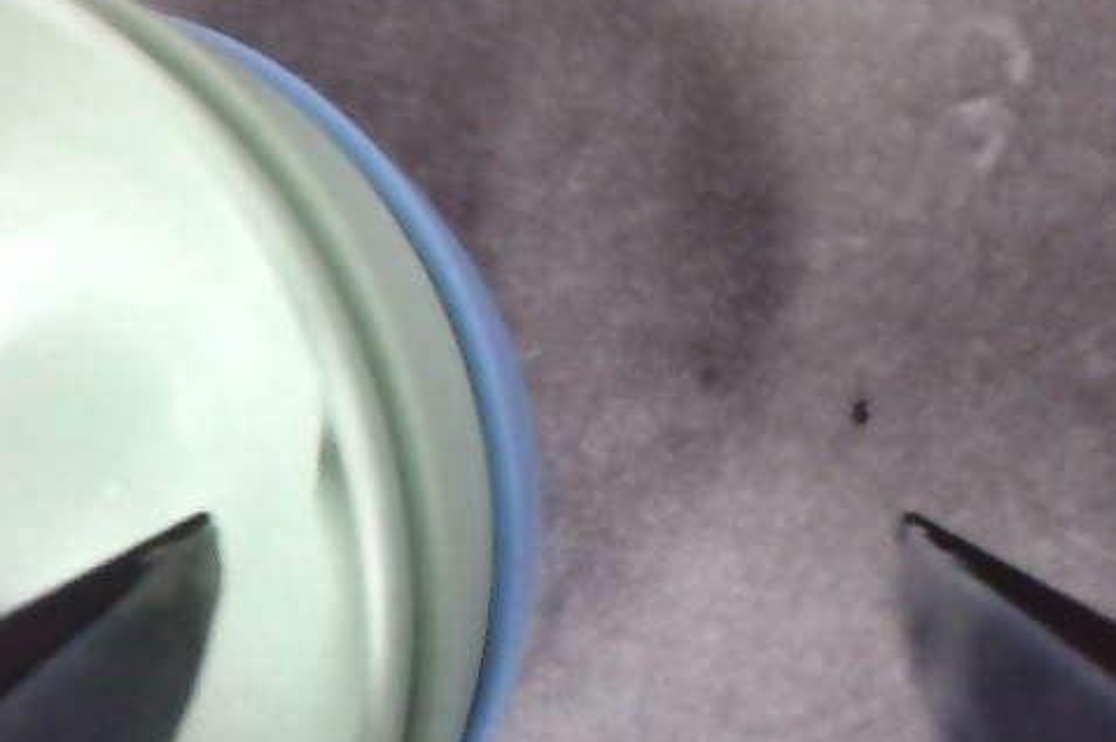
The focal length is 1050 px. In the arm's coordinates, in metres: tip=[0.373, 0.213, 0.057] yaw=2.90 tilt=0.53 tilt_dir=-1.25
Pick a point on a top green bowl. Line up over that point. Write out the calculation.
Top green bowl: pixel (52, 316)
Where the gripper would land: (559, 540)
Gap right in the image ≈ -0.088 m
Gap up in the image ≈ 0.031 m
Image right, in the arm's axes = (cos(yaw), sin(yaw)) = (cos(2.90), sin(2.90)) = (-0.971, 0.239)
Image up, in the arm's axes = (-sin(yaw), cos(yaw)) = (-0.239, -0.971)
Move = gap right * image right + gap up * image up = -0.088 * (-0.971, 0.239) + 0.031 * (-0.239, -0.971) = (0.078, -0.051) m
Goal = tip + move = (0.373, 0.213) + (0.078, -0.051) = (0.451, 0.162) m
Distance to move = sqrt(0.078^2 + (-0.051)^2) = 0.093 m
Already lined up (within 0.02 m)? 0.093 >= 0.02, so no
